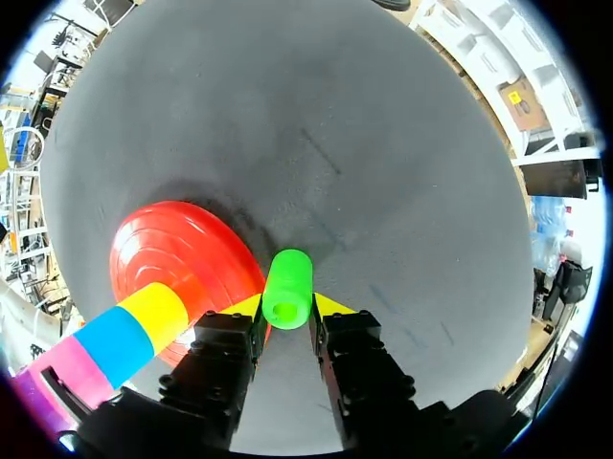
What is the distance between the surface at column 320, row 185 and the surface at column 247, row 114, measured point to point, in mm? The distance is about 76 mm.
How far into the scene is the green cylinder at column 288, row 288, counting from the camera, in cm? 8.9 cm, roughly.
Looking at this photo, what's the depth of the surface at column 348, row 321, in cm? Maybe 7.7 cm.
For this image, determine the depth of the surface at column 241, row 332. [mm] I'd say 68 mm.
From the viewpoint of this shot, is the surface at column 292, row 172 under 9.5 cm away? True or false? False
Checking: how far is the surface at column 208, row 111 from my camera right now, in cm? The depth is 13.4 cm.
